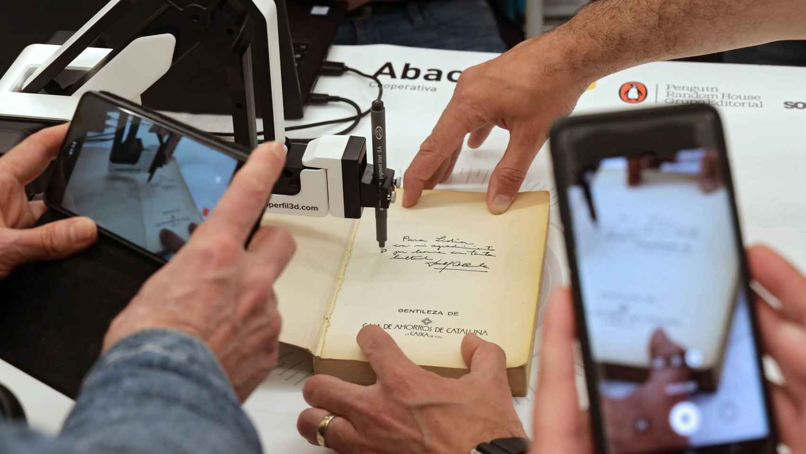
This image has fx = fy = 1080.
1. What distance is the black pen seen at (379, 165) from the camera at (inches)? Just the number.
28.8
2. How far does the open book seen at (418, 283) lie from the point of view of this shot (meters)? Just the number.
0.741
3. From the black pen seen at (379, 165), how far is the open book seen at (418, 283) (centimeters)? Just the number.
8.5
